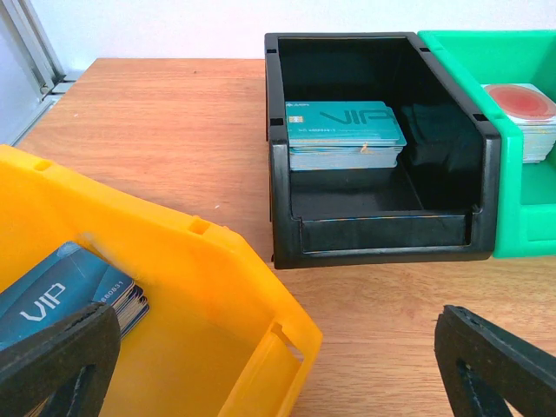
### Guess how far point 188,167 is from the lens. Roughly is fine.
About 0.28 meters

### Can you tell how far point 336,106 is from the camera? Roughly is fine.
About 0.28 meters

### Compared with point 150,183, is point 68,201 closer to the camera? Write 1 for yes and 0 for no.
1

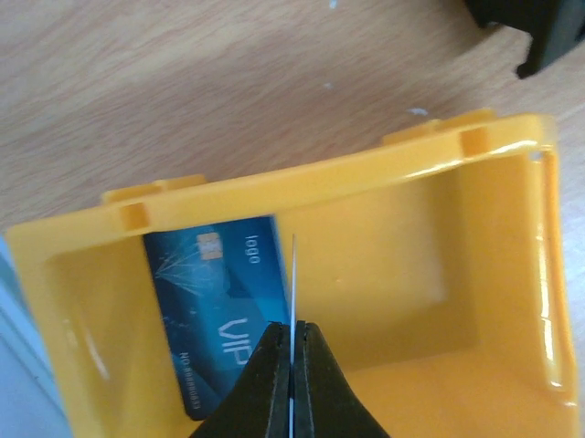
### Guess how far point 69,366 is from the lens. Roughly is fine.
About 0.10 meters

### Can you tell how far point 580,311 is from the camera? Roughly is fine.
About 0.18 meters

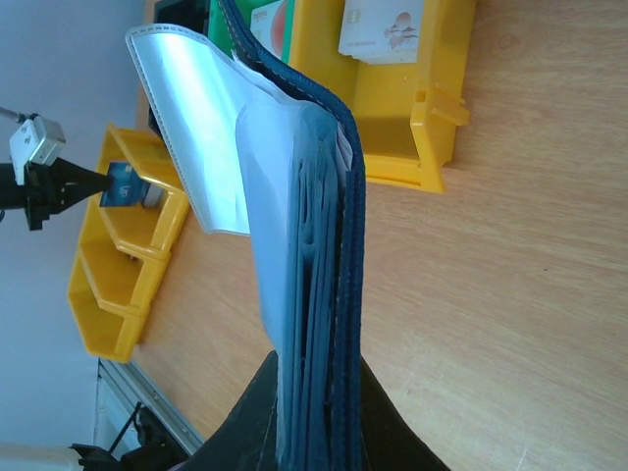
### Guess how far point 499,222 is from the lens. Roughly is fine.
About 0.27 meters

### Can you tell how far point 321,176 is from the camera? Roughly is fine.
About 0.07 meters

